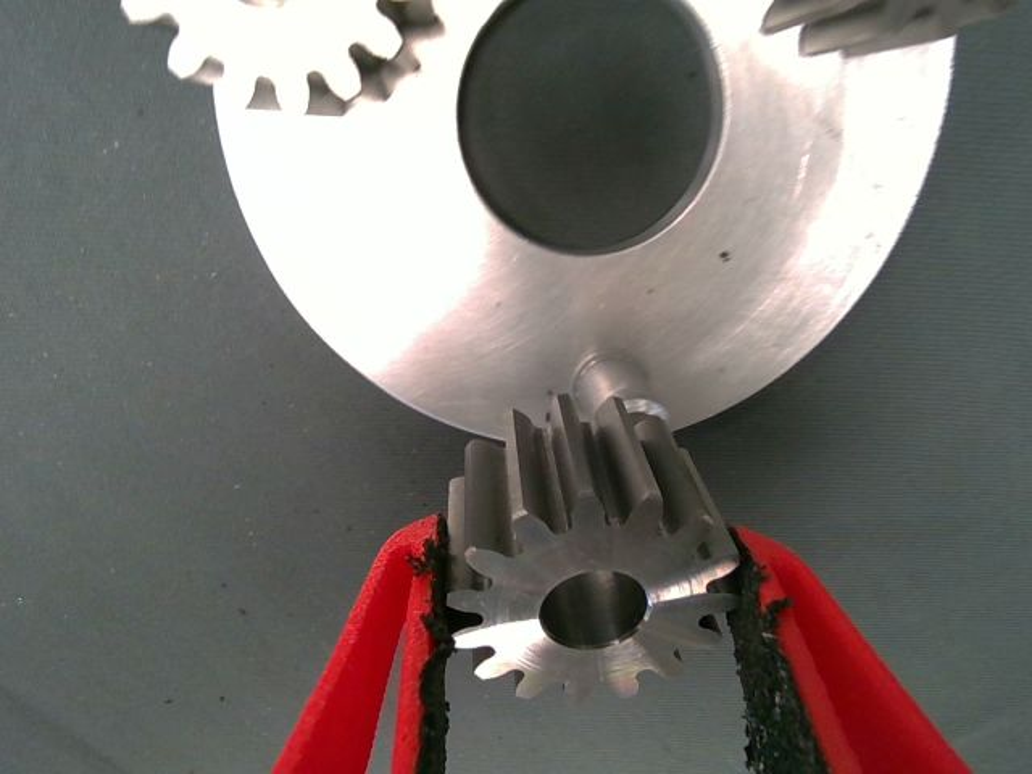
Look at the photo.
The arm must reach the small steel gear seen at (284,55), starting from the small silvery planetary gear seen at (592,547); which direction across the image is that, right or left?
Left
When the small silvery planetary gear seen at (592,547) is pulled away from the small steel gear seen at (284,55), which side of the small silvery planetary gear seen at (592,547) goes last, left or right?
Left
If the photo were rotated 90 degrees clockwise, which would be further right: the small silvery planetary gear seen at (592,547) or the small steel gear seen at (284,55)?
The small steel gear
